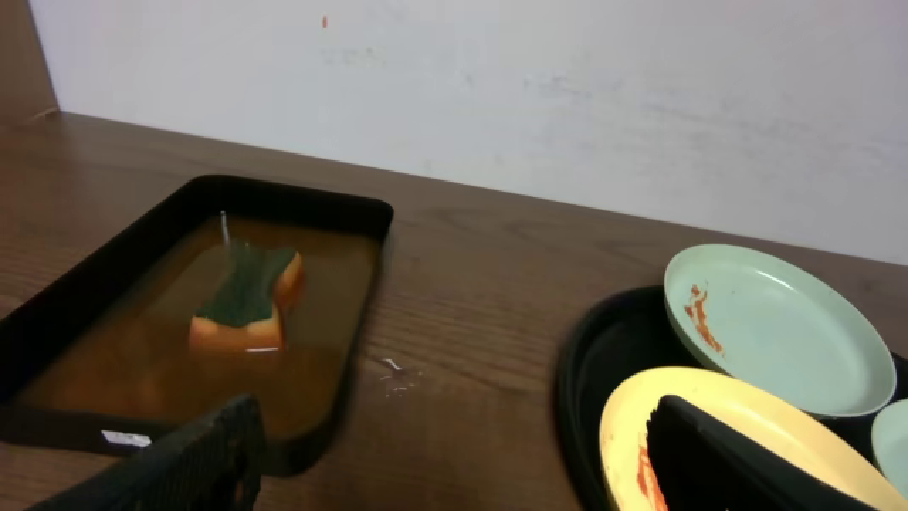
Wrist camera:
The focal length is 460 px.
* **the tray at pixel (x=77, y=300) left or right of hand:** left
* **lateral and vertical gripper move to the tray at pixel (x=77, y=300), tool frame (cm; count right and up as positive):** -24, -8
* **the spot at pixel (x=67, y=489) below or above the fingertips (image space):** below
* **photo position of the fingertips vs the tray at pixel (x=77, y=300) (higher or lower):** lower
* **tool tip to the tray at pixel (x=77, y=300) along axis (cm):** 18
